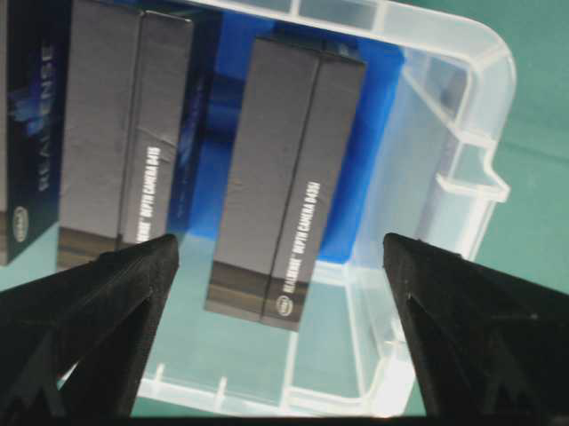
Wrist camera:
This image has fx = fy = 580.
how far away is the spot at (254, 158) from the camera in this shot
Answer in mm.
=> 277
how far away is the spot at (134, 153) from the camera in this shot
Answer in mm.
=> 280
how far away is the spot at (276, 254) from the camera in this shot
Answer in mm.
=> 293
how far away is the spot at (161, 86) from the camera in this shot
Answer in mm.
=> 268
how far away is the spot at (426, 156) from the camera in this shot
Answer in mm.
=> 263
how far away is the spot at (238, 301) from the camera in this shot
Answer in mm.
=> 304
What distance is the spot at (459, 19) from the camera at? Answer in mm.
=> 202
